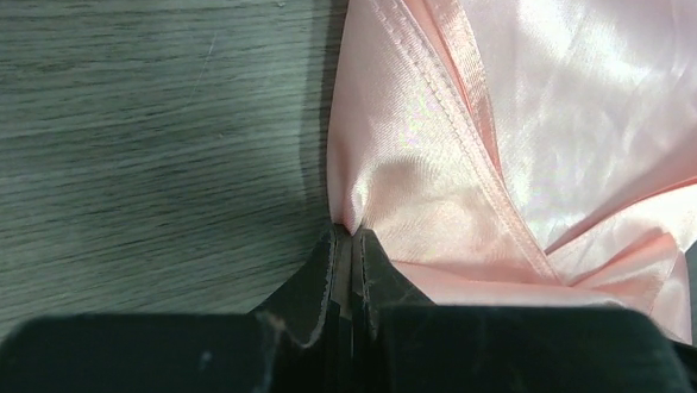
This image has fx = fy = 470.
Does the hand's line of travel pass the satin napkin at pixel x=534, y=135 at a distance of 31 mm or less? (Y/N)
N

If we only count the gripper's forward direction, how far is the satin napkin from the fingertips? Tell me briefly.
Roughly 49 mm.

